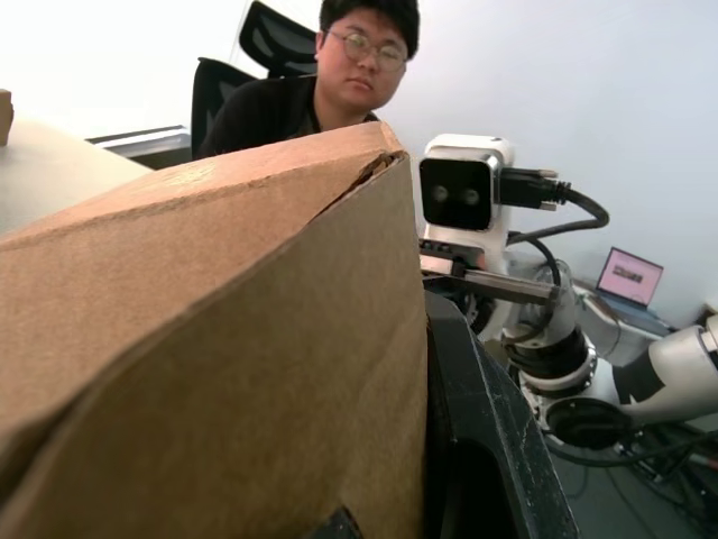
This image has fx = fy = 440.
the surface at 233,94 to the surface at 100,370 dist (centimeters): 97.7
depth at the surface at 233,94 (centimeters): 91.5
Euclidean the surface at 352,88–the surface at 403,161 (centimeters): 89.2
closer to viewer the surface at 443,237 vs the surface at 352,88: surface at 443,237
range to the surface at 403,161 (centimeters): 6.4
